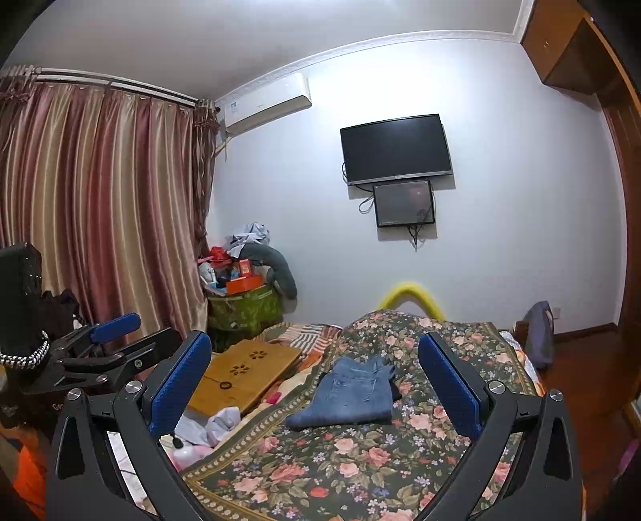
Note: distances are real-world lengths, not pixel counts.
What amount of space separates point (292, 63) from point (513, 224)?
219.3 cm

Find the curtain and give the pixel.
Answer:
(100, 221)

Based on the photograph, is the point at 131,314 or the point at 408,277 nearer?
the point at 131,314

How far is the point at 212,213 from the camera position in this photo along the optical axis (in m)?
2.24

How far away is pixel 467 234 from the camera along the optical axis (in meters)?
1.41

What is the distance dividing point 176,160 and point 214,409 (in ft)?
6.37

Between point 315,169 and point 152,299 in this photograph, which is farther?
point 315,169

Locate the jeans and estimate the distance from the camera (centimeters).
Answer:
(353, 395), 52.3 centimeters

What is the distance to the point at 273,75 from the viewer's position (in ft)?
5.71

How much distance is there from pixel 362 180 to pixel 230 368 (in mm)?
1384

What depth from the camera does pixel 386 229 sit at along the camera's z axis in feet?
5.40

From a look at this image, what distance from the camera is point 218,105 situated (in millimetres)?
2025

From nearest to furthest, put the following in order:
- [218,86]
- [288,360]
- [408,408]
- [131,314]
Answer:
1. [131,314]
2. [408,408]
3. [288,360]
4. [218,86]

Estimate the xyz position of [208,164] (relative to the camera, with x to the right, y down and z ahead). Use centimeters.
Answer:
(-99.0, -94.3, 203.8)

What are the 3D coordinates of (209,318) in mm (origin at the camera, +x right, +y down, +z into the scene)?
(-848, 432, 1848)

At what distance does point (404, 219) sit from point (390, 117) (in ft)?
2.48

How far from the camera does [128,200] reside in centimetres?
132.7

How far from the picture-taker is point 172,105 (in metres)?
1.64

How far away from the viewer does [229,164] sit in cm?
211.5
